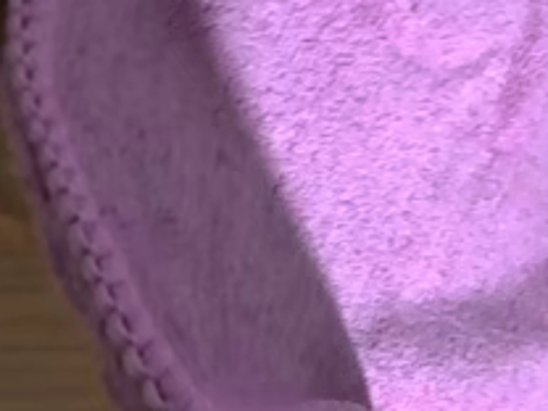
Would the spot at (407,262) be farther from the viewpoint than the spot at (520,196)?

No.

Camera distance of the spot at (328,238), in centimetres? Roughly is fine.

19 cm.

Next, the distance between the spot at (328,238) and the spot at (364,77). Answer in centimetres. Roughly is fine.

4 cm.

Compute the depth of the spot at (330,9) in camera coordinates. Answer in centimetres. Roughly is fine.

17 cm.

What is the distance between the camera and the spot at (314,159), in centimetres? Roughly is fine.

18 cm.

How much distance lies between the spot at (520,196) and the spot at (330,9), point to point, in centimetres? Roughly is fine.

12 cm.

